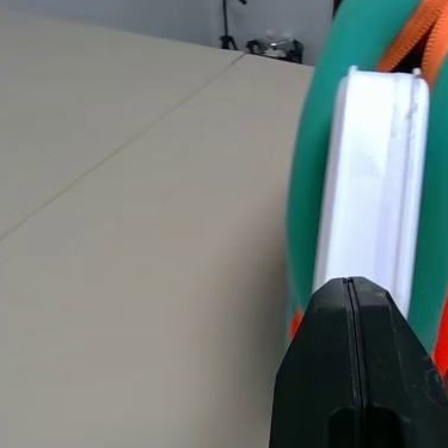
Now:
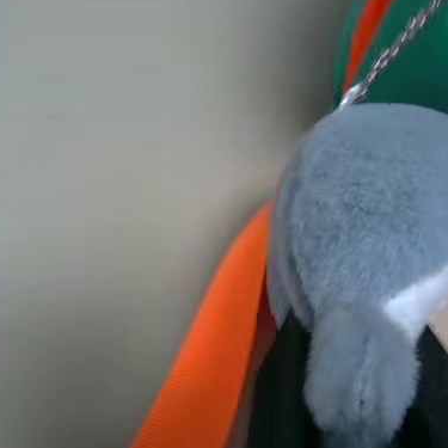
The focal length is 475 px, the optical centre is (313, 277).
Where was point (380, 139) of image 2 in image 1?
out of view
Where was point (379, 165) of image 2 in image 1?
out of view
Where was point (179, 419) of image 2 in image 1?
out of view
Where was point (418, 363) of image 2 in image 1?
on the gripper
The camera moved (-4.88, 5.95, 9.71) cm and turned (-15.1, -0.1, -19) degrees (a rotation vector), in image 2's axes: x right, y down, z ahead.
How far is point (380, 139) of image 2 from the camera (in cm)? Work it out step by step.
Same point in image 1: out of view, so can't triangulate
Depth ≈ 10.4 cm
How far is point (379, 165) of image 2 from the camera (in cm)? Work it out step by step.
Same point in image 1: out of view, so can't triangulate
Depth ≈ 10.0 cm
